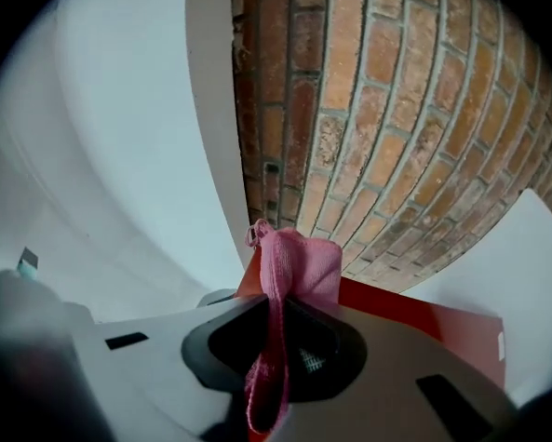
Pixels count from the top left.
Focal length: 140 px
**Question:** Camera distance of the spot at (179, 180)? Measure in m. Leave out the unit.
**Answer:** 0.280

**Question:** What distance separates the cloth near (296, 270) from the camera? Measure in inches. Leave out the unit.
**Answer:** 4.3

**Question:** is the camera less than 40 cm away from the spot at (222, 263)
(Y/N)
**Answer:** N

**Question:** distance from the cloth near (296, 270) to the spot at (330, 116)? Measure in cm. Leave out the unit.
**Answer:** 26.4

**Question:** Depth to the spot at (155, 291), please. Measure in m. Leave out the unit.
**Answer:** 1.284

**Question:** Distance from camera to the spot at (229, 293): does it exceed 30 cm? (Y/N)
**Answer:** N

